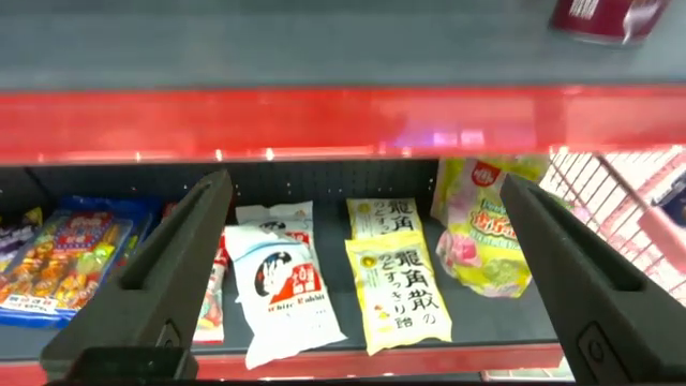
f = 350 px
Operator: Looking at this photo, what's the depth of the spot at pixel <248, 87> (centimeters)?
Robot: Maybe 19.4 cm.
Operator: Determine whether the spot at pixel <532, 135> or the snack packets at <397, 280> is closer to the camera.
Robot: The spot at pixel <532, 135> is the nearer one.
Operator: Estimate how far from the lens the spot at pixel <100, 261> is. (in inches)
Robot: The camera is 21.7 in from the spot at pixel <100, 261>.
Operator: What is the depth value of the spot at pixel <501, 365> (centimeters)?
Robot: Roughly 51.6 cm.
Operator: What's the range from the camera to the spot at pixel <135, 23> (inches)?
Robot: Roughly 10.6 in.
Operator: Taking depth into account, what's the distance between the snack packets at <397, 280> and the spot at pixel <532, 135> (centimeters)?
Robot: Somewhere around 37.4 cm.
